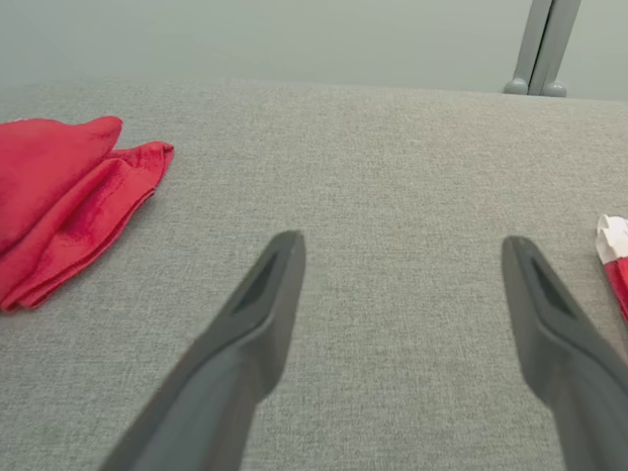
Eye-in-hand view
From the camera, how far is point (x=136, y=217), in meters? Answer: Maybe 0.296 m.
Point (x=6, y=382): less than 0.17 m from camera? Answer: no
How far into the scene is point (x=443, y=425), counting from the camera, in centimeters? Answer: 20.0 cm or so.
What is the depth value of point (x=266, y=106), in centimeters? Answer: About 40.5 cm.
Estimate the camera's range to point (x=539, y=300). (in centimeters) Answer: 8.2 cm.
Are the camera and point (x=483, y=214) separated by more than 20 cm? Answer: yes
